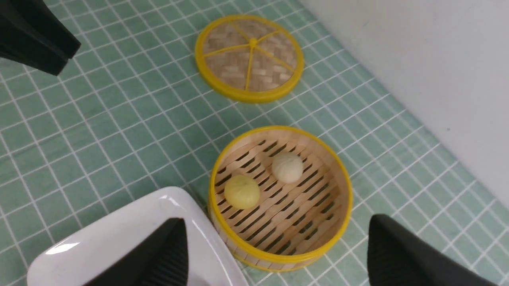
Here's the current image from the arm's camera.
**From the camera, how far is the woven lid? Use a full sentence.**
The woven lid has a depth from the camera of 710 mm.

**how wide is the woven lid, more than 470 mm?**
No

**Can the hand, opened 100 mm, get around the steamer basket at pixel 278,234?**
No

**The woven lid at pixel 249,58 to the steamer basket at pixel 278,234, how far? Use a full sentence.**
The woven lid at pixel 249,58 and the steamer basket at pixel 278,234 are 351 mm apart.

